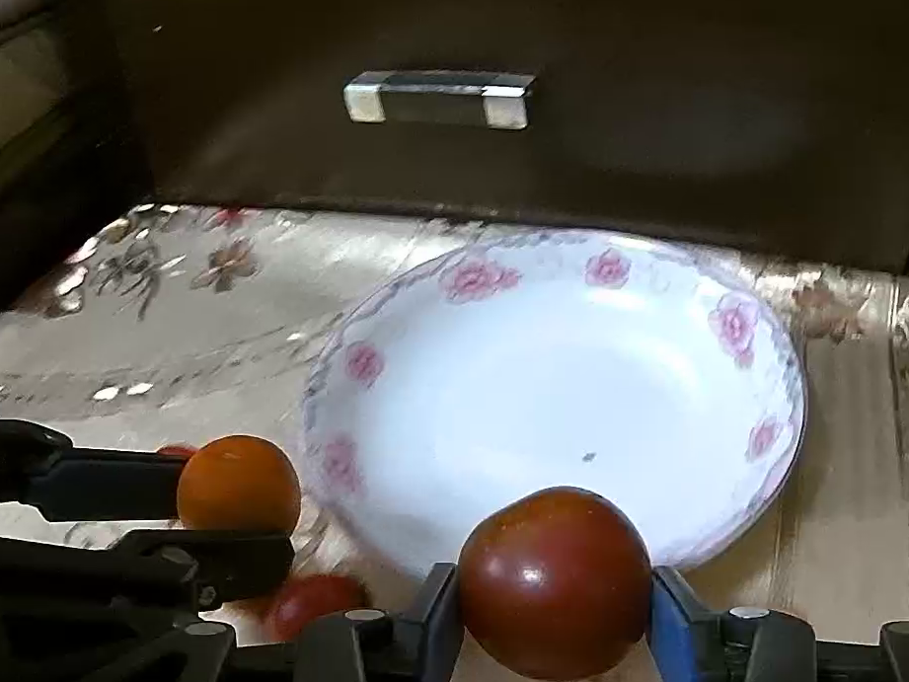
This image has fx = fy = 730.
Which side of the orange at (239,482) is the dark red round fruit at (557,579) not on, right or left?
left
If the dark red round fruit at (557,579) is tapped gently on its right side as the camera sees it, so it shifts a bit, are the orange at (239,482) and the dark red round fruit at (557,579) further apart or closer together afterwards?
closer together
